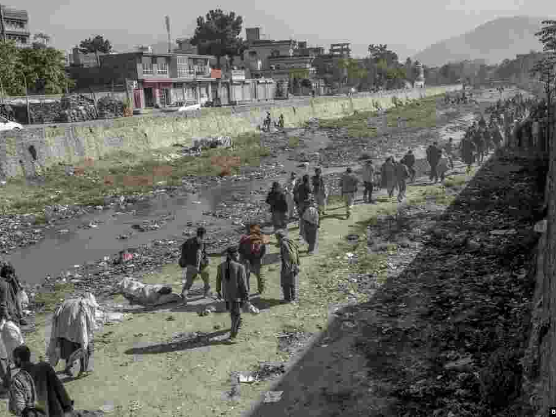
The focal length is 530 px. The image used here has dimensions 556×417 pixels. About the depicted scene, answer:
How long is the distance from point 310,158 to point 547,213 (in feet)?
65.8

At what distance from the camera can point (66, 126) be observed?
1105 inches

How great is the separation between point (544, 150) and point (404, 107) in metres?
52.3

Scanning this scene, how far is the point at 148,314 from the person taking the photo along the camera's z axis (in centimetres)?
937

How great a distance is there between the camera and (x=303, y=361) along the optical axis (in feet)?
24.7

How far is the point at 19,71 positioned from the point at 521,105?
38581 mm

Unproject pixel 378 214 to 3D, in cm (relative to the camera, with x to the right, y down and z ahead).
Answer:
(292, 18, 1545)

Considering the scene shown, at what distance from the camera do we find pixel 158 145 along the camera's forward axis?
32788mm

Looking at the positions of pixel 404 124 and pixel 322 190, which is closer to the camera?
pixel 322 190

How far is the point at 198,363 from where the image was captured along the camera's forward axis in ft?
24.7

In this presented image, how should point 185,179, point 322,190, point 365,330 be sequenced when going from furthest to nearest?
point 185,179
point 322,190
point 365,330

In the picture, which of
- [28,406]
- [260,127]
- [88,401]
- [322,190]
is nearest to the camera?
[28,406]

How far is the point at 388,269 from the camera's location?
11016mm

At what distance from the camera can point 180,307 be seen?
9539mm

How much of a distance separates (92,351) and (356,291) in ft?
15.5

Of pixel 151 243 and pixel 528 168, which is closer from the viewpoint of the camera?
pixel 151 243

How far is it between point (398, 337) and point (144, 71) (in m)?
44.3

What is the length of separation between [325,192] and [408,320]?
719 cm

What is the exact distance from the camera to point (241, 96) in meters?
60.1

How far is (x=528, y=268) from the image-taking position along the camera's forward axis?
9.97 meters

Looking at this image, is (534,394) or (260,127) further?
(260,127)

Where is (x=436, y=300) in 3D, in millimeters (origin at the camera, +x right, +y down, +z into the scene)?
(2771, 1609, 9232)

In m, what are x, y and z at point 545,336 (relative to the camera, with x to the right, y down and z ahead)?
(2.83, 1.36, 5.57)
